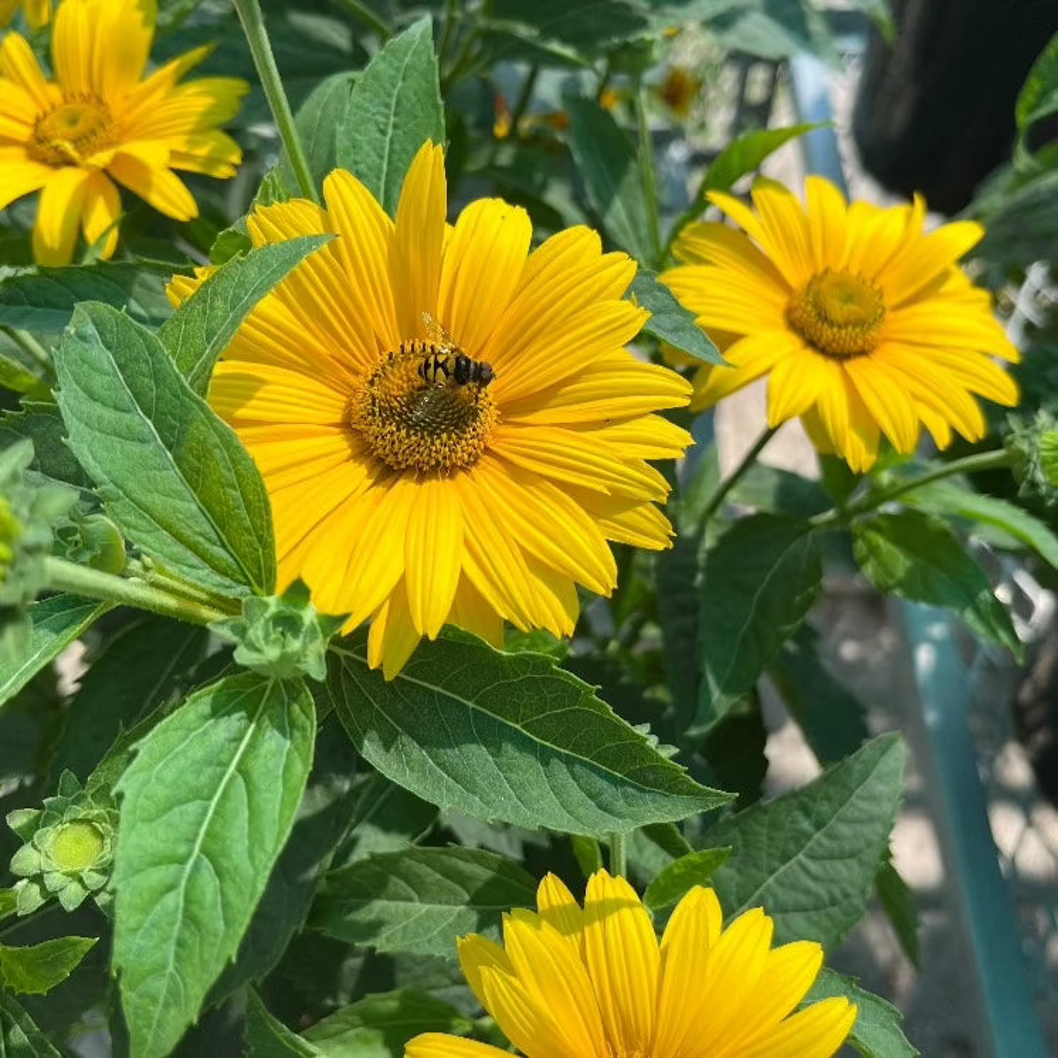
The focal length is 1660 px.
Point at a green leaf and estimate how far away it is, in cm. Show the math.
Pixel: (507, 741)
Edge pixels: (328, 681), (722, 803)
Size in the image = √((722 − 328)² + (803 − 681)²) = 412 px
Physical size ≈ 5.5 cm
Depth = focal length × physical size / size in the image = 1660 × 5.5 / 412 = 22.2 cm
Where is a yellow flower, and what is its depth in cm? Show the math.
Pixel: (434, 420)
Edge pixels: (324, 182), (570, 628)
Size in the image = √((570 − 324)² + (628 − 182)²) = 509 px
Physical size ≈ 7.3 cm
Depth = focal length × physical size / size in the image = 1660 × 7.3 / 509 = 23.8 cm
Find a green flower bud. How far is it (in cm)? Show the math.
Pixel: (64, 848)
Edge pixels: (27, 914), (85, 792)
Size in the image = √((85 − 27)² + (914 − 792)²) = 135 px
Physical size ≈ 1.8 cm
Depth = focal length × physical size / size in the image = 1660 × 1.8 / 135 = 22.1 cm
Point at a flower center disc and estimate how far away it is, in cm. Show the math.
Pixel: (421, 413)
Edge pixels: (360, 387), (485, 441)
Size in the image = √((485 − 360)² + (441 − 387)²) = 136 px
Physical size ≈ 2.0 cm
Depth = focal length × physical size / size in the image = 1660 × 2.0 / 136 = 24.4 cm
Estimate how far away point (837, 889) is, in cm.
26.7
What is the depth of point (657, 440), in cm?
23.4
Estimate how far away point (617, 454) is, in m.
0.232
